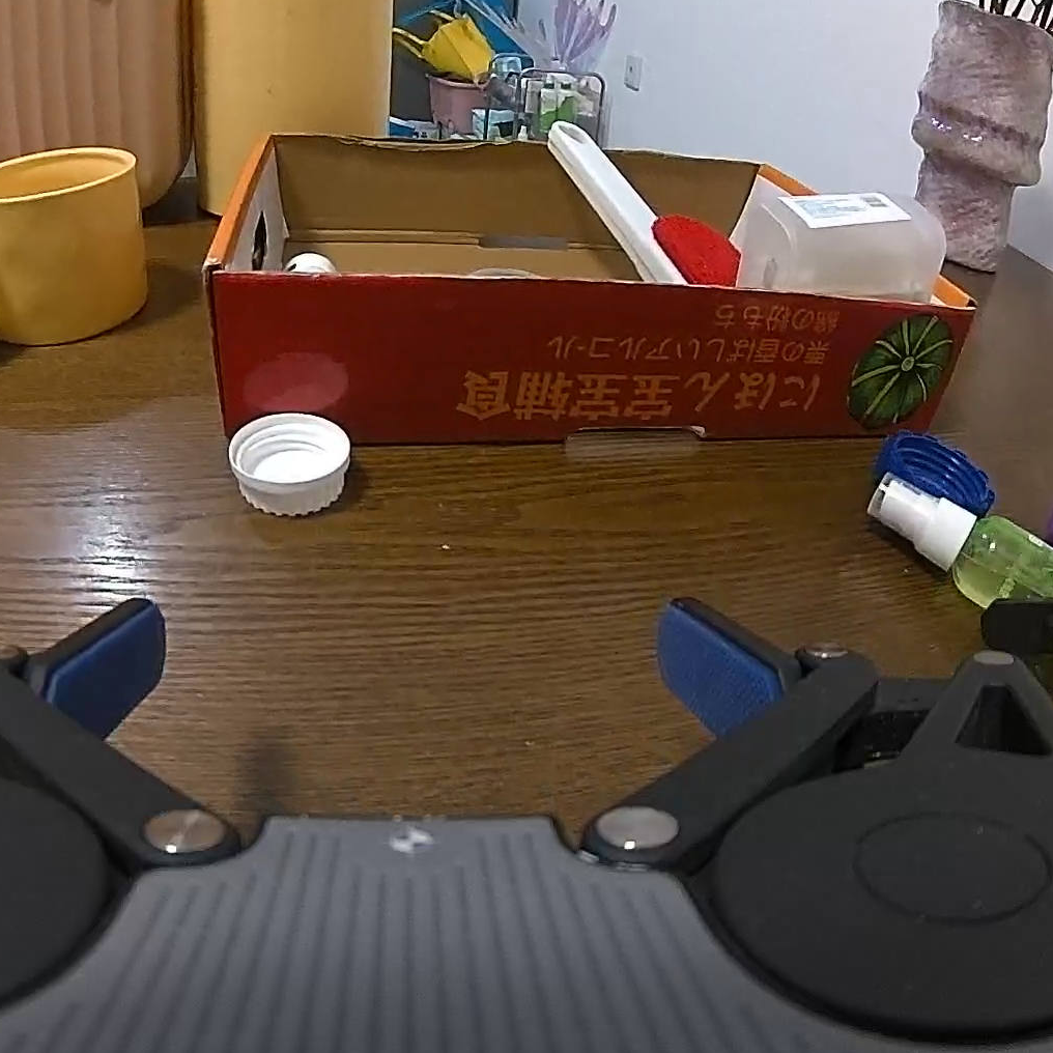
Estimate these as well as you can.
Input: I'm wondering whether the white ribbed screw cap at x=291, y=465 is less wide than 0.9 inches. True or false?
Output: False
